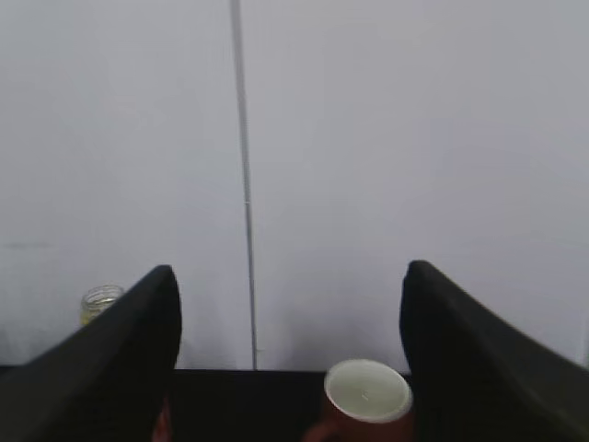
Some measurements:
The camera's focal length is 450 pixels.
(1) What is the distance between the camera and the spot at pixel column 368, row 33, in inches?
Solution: 17.5
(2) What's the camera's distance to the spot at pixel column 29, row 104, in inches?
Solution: 19.2
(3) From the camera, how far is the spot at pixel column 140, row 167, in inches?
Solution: 19.8
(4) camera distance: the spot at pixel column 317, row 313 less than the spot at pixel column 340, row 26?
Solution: no
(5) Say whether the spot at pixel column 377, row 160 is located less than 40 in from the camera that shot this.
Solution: yes
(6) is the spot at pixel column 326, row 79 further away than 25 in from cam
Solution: no
